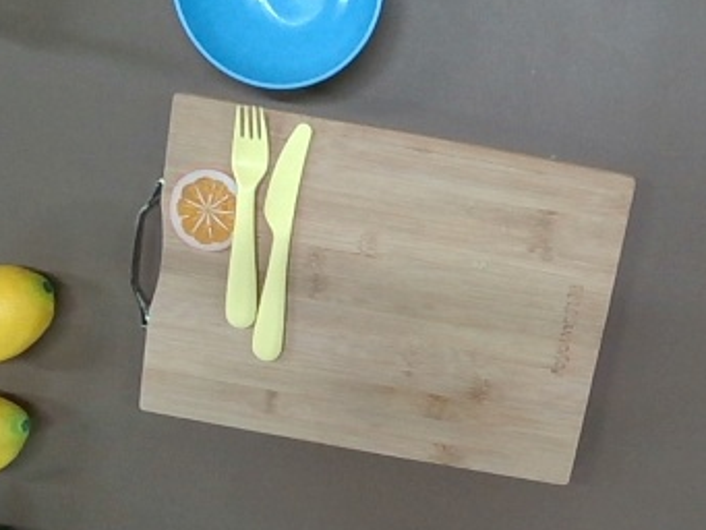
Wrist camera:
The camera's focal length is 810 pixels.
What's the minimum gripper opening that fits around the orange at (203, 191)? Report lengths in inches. I'd estimate 1.8 in.
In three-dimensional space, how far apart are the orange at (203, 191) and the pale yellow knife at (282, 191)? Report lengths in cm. 5.6 cm
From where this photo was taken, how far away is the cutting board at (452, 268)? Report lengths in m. Somewhere near 0.579 m.
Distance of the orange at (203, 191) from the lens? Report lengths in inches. I'd estimate 22.3 in.
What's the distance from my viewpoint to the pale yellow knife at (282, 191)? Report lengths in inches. 22.3 in from the camera.
